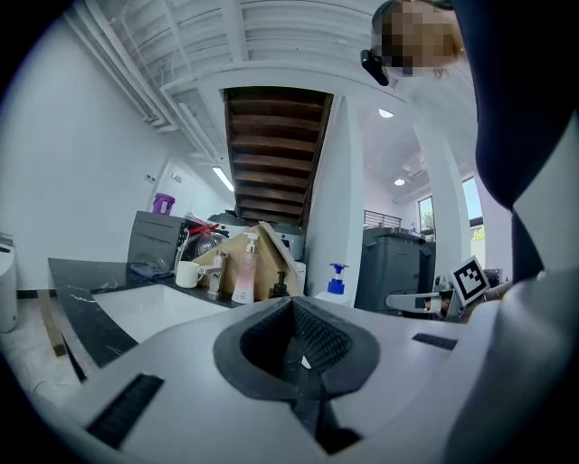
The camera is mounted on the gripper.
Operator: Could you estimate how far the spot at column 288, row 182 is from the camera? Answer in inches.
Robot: 79.5 in
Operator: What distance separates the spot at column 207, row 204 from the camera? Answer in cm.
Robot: 331.2 cm
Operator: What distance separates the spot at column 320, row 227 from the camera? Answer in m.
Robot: 1.604 m
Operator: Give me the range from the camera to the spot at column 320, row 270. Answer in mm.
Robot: 1294 mm
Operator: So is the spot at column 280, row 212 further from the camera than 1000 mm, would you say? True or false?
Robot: True
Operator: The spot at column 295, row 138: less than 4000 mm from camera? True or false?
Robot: True
